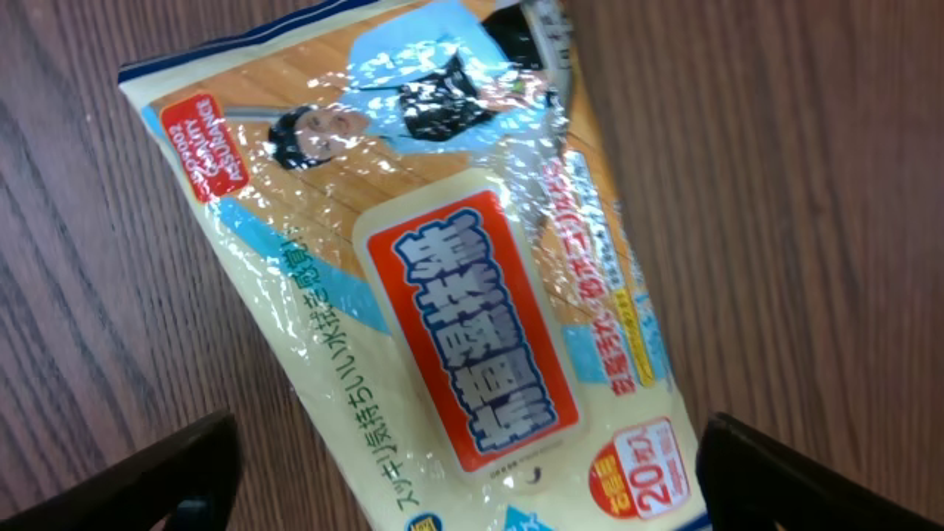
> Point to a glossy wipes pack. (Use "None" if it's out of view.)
column 441, row 309
